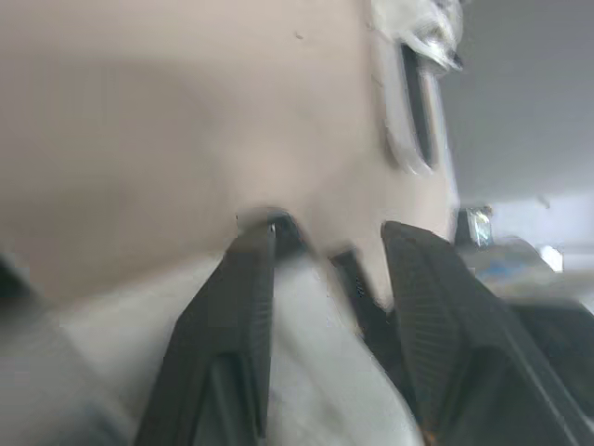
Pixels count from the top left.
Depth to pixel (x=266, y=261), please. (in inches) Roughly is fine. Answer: 3 inches
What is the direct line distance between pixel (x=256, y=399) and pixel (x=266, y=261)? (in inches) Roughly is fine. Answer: 1 inch
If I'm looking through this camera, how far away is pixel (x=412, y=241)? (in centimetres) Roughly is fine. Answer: 8 centimetres
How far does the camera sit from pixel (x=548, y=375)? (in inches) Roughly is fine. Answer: 2 inches
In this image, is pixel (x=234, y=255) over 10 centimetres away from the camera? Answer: No
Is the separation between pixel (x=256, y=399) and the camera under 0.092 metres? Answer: Yes
